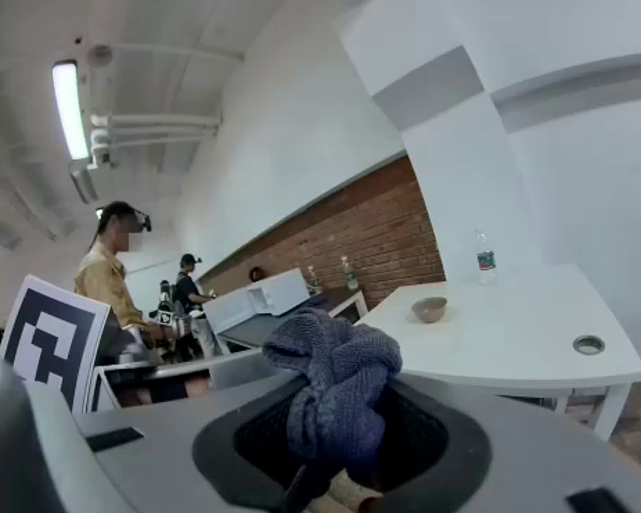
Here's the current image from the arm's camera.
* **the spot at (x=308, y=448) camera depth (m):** 0.070
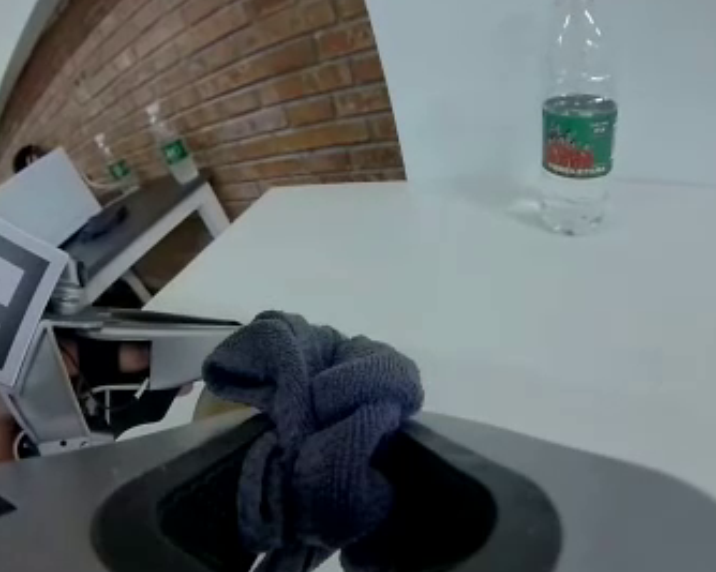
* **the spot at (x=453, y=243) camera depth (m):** 0.312
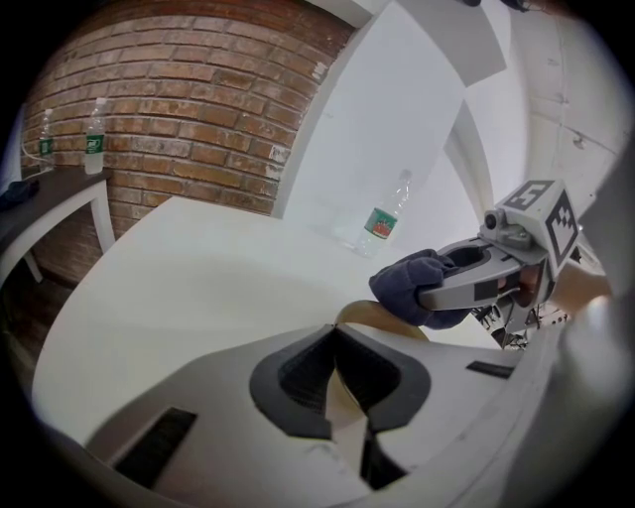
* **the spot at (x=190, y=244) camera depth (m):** 0.153
